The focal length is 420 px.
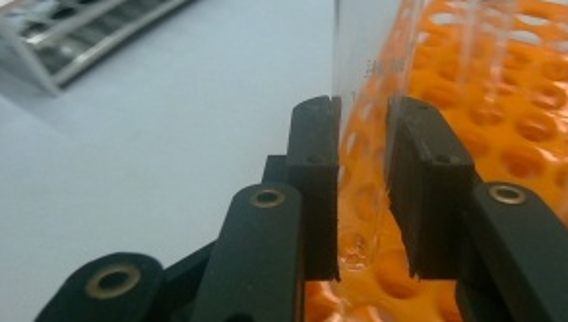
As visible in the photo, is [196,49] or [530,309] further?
[196,49]

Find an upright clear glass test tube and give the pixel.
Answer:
(384, 0)

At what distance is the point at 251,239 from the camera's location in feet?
0.215

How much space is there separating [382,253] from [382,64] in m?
0.092

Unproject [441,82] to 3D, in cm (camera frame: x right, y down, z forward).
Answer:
(7.8, -3.9, 20.0)

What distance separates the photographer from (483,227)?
6.7cm

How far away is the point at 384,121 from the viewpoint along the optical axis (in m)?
0.080

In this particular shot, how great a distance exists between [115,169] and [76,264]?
0.202 feet

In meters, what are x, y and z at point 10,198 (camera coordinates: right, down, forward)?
(-0.158, 0.021, 0.265)

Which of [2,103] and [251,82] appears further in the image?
[2,103]

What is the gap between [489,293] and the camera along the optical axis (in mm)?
69

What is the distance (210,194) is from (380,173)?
167 millimetres

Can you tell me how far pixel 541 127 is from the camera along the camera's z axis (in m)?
0.173

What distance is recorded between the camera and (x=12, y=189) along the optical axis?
10.64 inches

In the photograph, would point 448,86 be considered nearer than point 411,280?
No

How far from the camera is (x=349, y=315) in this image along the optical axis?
0.137 meters

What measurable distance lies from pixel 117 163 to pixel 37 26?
11.8 centimetres

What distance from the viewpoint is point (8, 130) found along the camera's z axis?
30.8 centimetres
